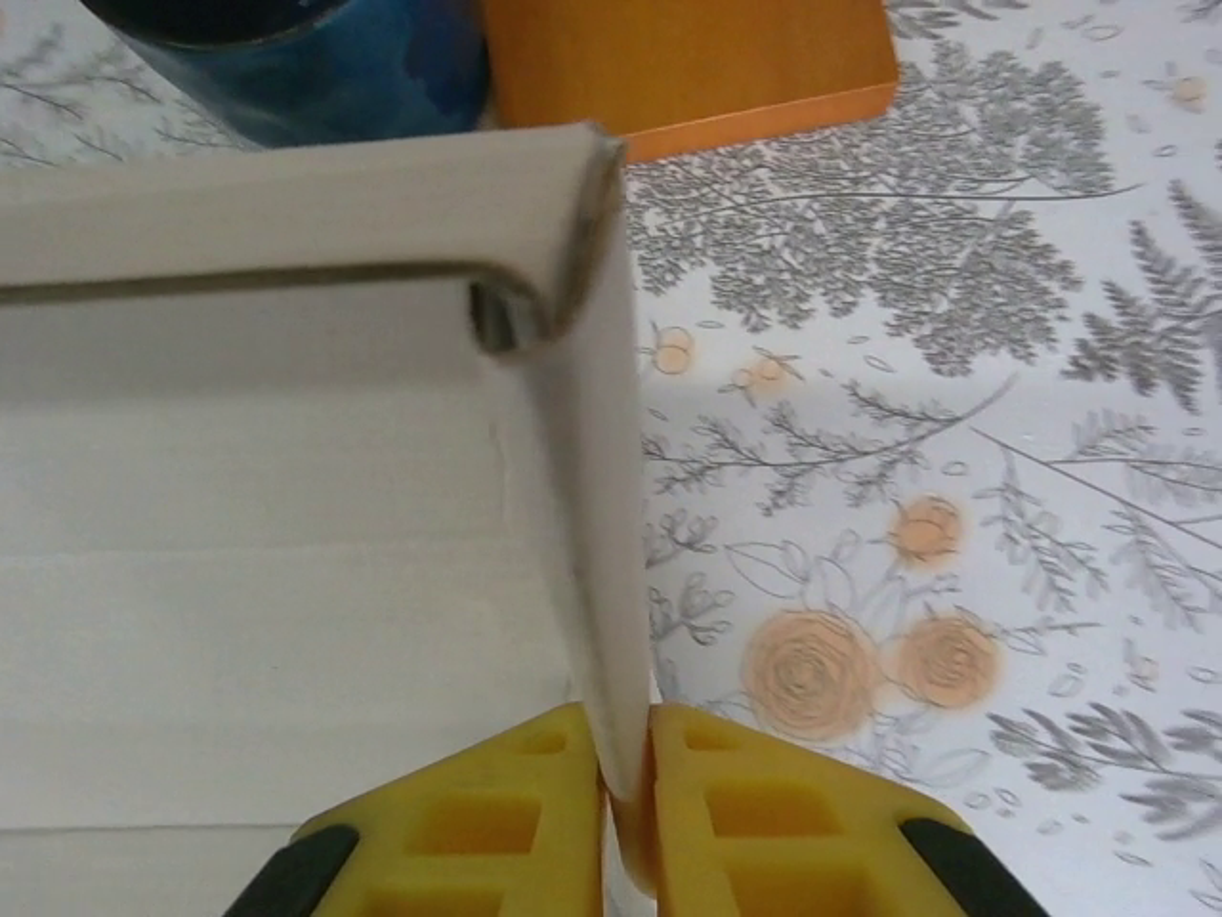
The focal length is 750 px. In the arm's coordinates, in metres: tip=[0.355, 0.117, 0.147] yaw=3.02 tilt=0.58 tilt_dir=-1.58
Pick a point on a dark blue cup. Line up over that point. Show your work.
Dark blue cup: at (287, 67)
Spot straight below the gripper: (653, 636)
Offset right in the picture ≈ -0.077 m
Offset up in the picture ≈ 0.134 m
Picture right, in the arm's axes = (cos(yaw), sin(yaw)) = (cos(3.02), sin(3.02)) = (-0.993, 0.121)
Picture up, in the arm's axes = (-sin(yaw), cos(yaw)) = (-0.121, -0.993)
Move = offset right × picture right + offset up × picture up = -0.077 × (-0.993, 0.121) + 0.134 × (-0.121, -0.993) = (0.060, -0.142) m
New position = tip + move = (0.355, 0.117) + (0.060, -0.142) = (0.415, -0.025) m
Length of the move = √(0.060² + (-0.142)²) = 0.154 m
Lined up already (within 0.02 m)? 0.154 ≥ 0.02, so no
